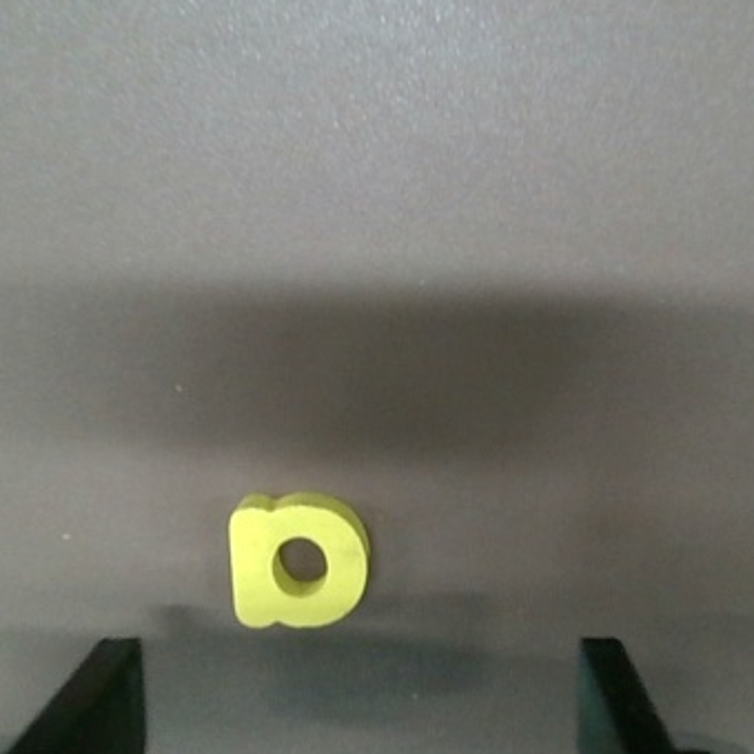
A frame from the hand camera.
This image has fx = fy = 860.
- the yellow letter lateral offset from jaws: Left 1.7 cm
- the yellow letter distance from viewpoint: 16.2 cm
